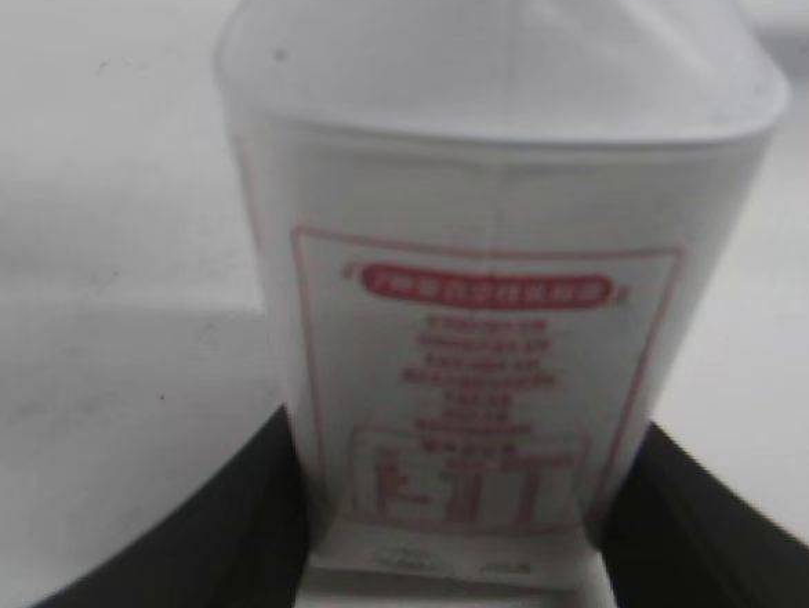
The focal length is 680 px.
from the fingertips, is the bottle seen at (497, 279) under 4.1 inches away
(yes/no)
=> Yes.
